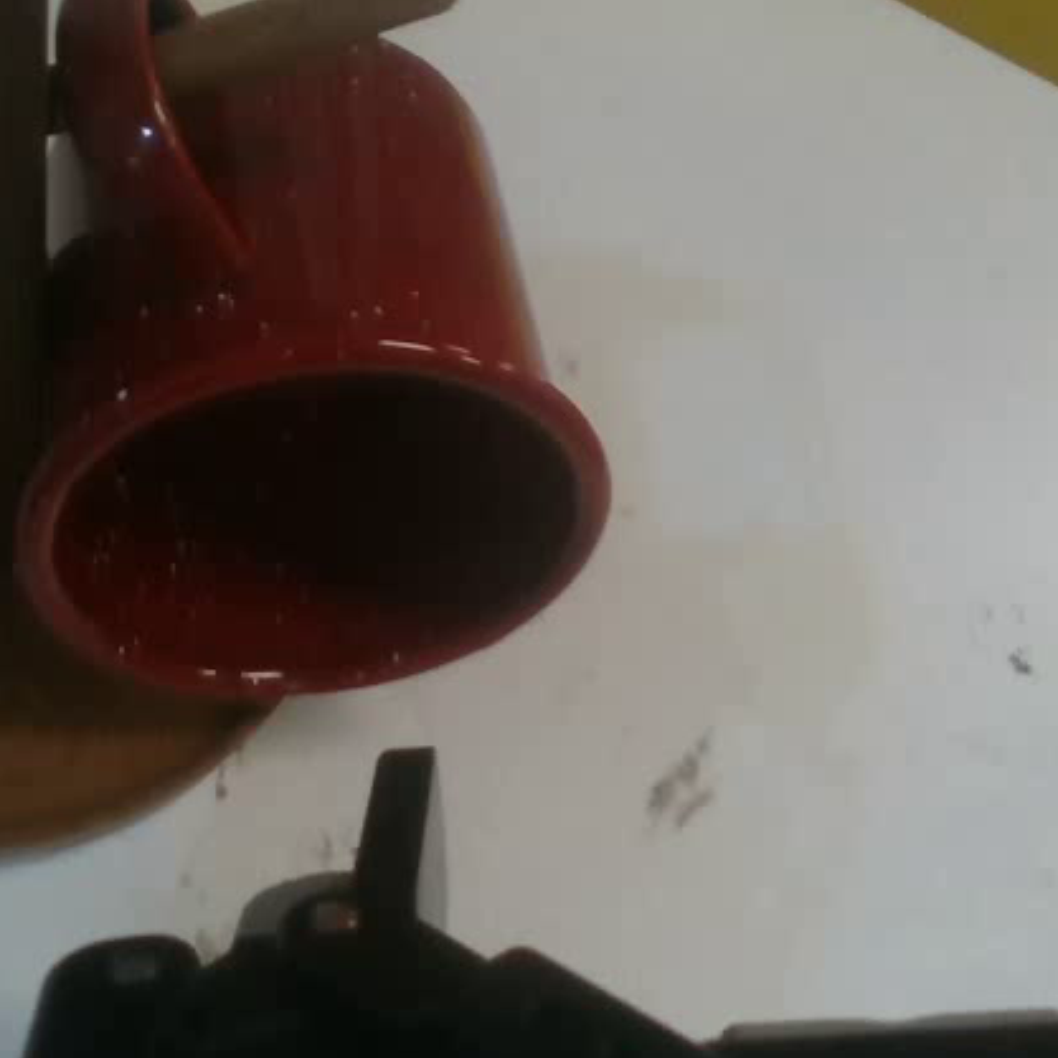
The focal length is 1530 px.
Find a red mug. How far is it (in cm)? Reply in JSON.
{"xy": [315, 478], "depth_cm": 31.3}
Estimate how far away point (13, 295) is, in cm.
24.1
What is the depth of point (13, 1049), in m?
0.283
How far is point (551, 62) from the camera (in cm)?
45.6
